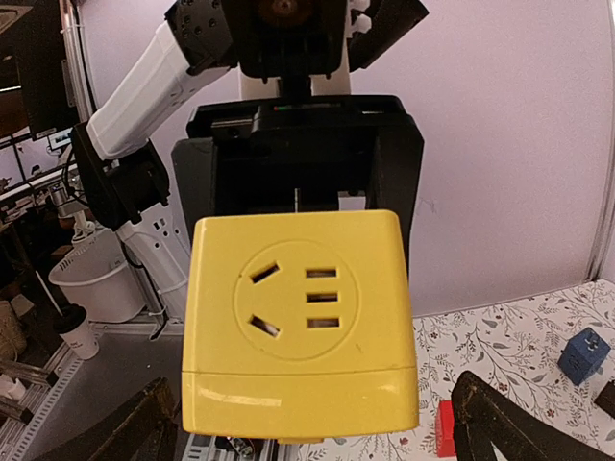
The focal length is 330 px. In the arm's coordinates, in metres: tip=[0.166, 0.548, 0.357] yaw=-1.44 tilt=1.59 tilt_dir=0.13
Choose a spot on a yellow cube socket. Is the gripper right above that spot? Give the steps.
Yellow cube socket: at (300, 340)
Going straight down, the gripper lands at: (312, 397)
Error right in the image ≈ 0.002 m
Error up in the image ≈ -0.008 m, ignoring height (the point only appears above the landing spot because of the viewpoint)
Image right, in the arm's axes = (cos(yaw), sin(yaw)) = (cos(-1.44), sin(-1.44)) = (0.130, -0.991)
Image up, in the arm's axes = (-sin(yaw), cos(yaw)) = (0.991, 0.130)
Move = error right · image right + error up · image up = 0.002 · (0.130, -0.991) + (-0.008) · (0.991, 0.130) = (-0.008, -0.003) m
New position = tip + move = (0.166, 0.548) + (-0.008, -0.003) = (0.158, 0.545) m
Distance to move = √((-0.008)² + (-0.003)²) = 0.009 m
Lined up (within 0.02 m)? 0.009 < 0.02, so yes
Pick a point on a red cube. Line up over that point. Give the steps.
Red cube: at (445, 420)
Going straight down, the gripper lands at: (312, 397)
Error right in the image ≈ 0.122 m
Error up in the image ≈ 0.145 m, ignoring height (the point only appears below the landing spot because of the viewpoint)
Image right, in the arm's axes = (cos(yaw), sin(yaw)) = (cos(-1.44), sin(-1.44)) = (0.130, -0.991)
Image up, in the arm's axes = (-sin(yaw), cos(yaw)) = (0.991, 0.130)
Move = error right · image right + error up · image up = 0.122 · (0.130, -0.991) + 0.145 · (0.991, 0.130) = (0.160, -0.102) m
New position = tip + move = (0.166, 0.548) + (0.160, -0.102) = (0.326, 0.446) m
Distance to move = √(0.160² + (-0.102)²) = 0.190 m
Already lined up (within 0.02 m)? 0.190 ≥ 0.02, so no
